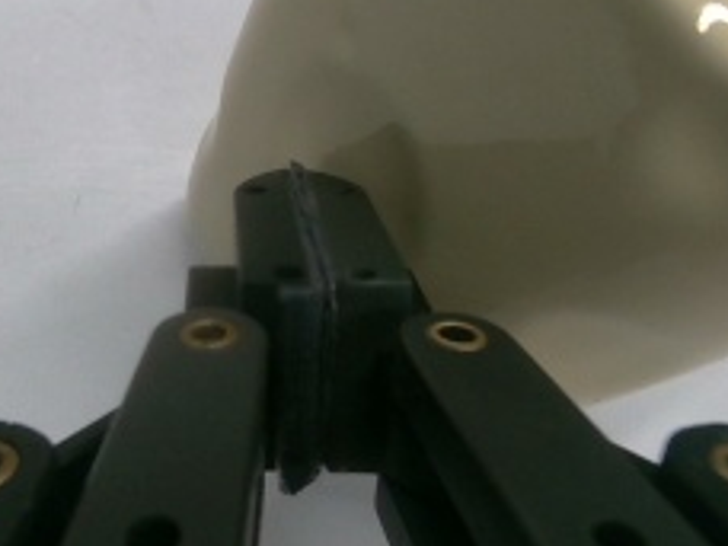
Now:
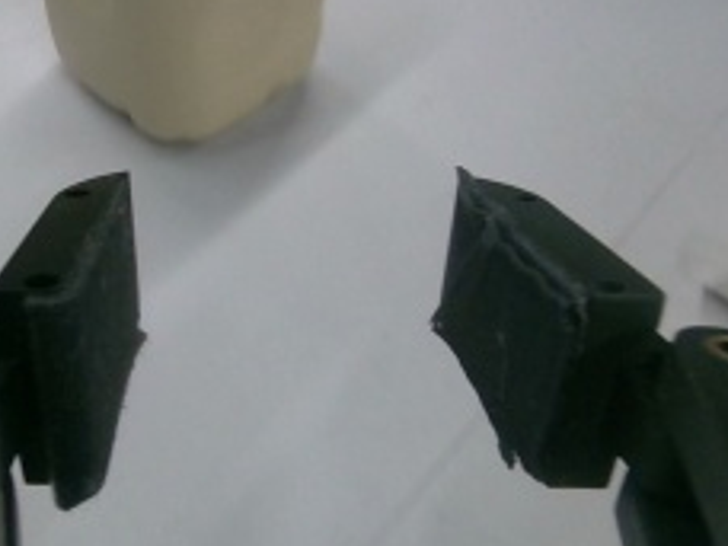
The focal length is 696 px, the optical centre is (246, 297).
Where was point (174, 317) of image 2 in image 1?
hidden
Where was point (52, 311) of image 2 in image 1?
on the gripper
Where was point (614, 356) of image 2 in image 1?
on the gripper
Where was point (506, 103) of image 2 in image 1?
out of view
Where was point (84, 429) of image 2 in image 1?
on the gripper
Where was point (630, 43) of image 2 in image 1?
out of view
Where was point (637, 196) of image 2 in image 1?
out of view
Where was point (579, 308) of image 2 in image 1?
on the gripper
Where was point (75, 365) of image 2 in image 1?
on the gripper
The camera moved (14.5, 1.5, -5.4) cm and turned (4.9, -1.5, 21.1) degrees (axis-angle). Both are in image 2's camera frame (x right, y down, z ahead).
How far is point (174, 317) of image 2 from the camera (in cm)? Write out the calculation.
Same point in image 1: hidden, so can't triangulate
Depth ≈ 21.3 cm
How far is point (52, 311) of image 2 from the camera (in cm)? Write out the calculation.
Same point in image 1: it moves with the camera, so can't triangulate
Depth ≈ 8.1 cm
